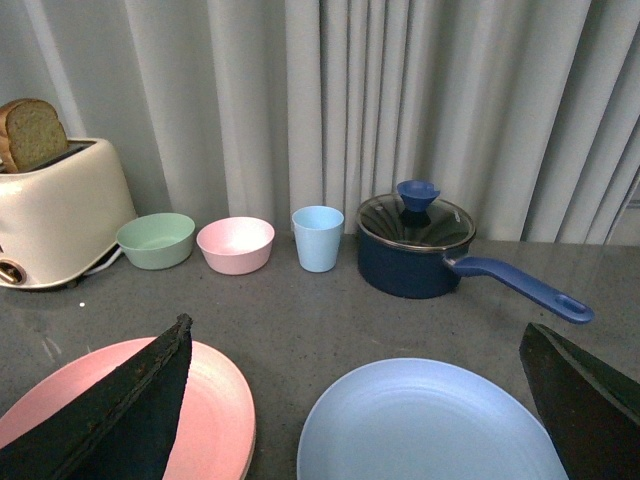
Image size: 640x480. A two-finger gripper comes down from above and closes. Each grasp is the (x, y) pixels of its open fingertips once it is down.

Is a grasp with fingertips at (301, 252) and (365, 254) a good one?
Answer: No

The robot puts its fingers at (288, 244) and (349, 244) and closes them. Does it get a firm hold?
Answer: Yes

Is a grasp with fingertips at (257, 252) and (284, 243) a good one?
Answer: Yes

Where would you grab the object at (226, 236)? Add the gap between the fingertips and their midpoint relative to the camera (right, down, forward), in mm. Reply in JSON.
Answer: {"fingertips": [[250, 248], [280, 244]], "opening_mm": 50, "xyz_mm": [-88, 2, 641]}

